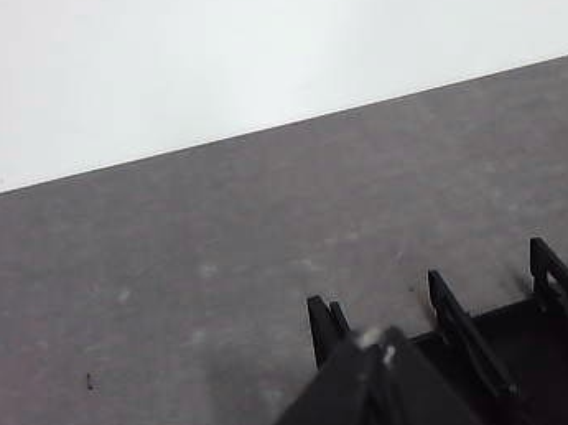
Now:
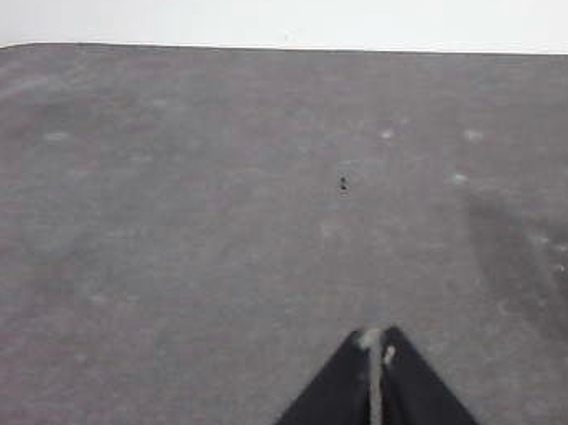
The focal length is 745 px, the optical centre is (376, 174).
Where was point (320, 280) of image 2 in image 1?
out of view
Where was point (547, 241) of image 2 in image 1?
[281, 395]
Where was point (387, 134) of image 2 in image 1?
[124, 295]
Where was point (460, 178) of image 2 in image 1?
[198, 336]
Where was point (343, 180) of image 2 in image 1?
[88, 377]
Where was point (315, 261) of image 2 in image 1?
out of view
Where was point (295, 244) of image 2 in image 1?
out of view
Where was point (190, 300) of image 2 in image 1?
out of view
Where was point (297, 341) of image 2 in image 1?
out of view
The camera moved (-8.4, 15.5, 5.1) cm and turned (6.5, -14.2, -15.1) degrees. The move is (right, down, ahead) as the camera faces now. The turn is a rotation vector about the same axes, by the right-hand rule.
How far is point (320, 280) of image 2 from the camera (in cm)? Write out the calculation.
Match in image 1: out of view, so can't triangulate
Depth by eye: about 38.5 cm
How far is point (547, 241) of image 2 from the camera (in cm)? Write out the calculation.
Match in image 1: (281, 395)
Lens distortion: small
Without the rotation = (281, 395) rotated by (-6.5, 14.2, 15.1) degrees = (397, 478)
Shift in y = 478 - 241 = 237 px
Pixels from centre = 478 - 174 = 304 px
Depth = (focal length * move down - pixels from centre * move ahead) / shift = (745 * 15.5 - 304 * 5.1) / 237 = (11547.5 - 1550.4) / 237 = 9997.1 / 237 = 42.2 cm
